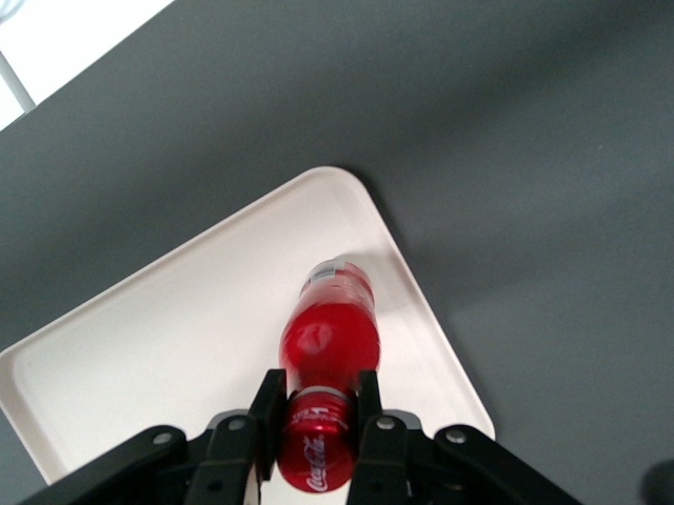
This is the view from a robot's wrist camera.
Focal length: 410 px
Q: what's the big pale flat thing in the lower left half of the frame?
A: It's a white or cream tray with rounded corners.
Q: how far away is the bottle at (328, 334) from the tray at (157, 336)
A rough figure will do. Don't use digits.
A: nine inches
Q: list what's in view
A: red Coca-Cola bottle, pale tray, black gripper, grey surface
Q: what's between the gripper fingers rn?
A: a red Coca-Cola bottle
